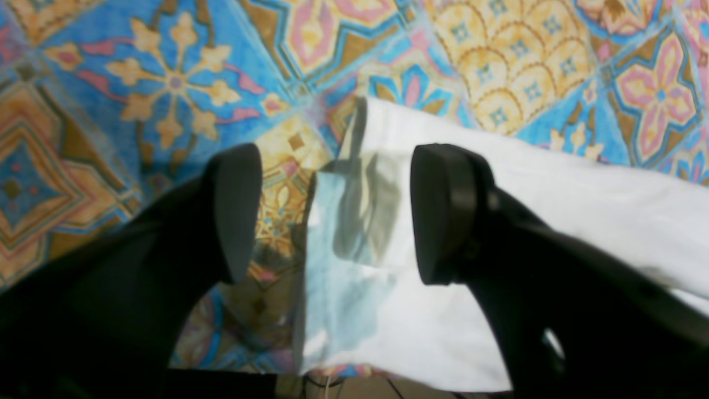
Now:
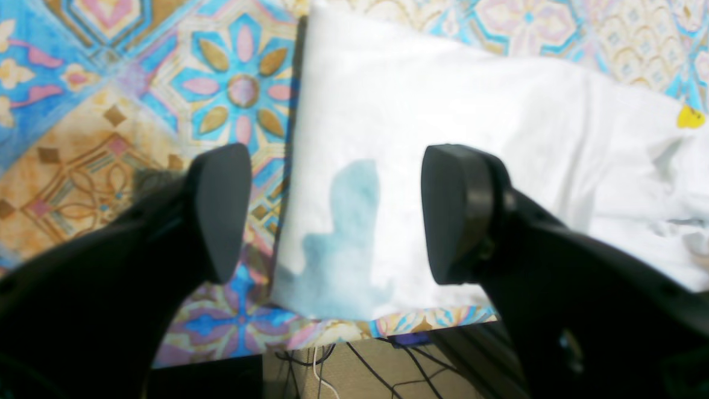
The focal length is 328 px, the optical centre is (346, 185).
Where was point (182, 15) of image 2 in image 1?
[365, 60]
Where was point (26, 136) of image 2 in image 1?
[222, 149]
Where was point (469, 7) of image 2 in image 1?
[610, 78]
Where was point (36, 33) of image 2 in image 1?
[249, 62]
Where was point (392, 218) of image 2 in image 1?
hidden
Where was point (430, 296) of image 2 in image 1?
hidden
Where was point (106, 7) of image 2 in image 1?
[308, 48]
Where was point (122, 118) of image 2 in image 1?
[301, 144]
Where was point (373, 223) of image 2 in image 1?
hidden
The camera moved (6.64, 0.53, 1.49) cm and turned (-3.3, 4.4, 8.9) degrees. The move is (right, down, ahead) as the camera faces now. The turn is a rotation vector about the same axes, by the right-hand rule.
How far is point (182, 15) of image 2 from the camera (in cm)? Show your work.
Same point in image 1: (365, 60)
Lens distortion: small
Without the rotation = (365, 60) rotated by (3.3, -4.4, -8.9) degrees = (318, 38)
Shift in x = 318 - 182 = 136 px
Pixels from centre = 318 - 346 = -28 px
Depth = (focal length * move right - pixels from centre * move ahead) / shift = (328 * 6.64 - (-28) * 1.49) / 136 = (2177.92 - (-41.72)) / 136 = 2219.64 / 136 = 16.3 cm
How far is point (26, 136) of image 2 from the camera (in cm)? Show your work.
Same point in image 1: (222, 149)
Lens distortion: small
Without the rotation = (222, 149) rotated by (3.3, -4.4, -8.9) degrees = (186, 151)
Shift in x = 186 - 26 = 160 px
Pixels from centre = 186 - 346 = -160 px
Depth = (focal length * move right - pixels from centre * move ahead) / shift = (328 * 6.64 - (-160) * 1.49) / 160 = (2177.92 - (-238.4)) / 160 = 2416.32 / 160 = 15.1 cm
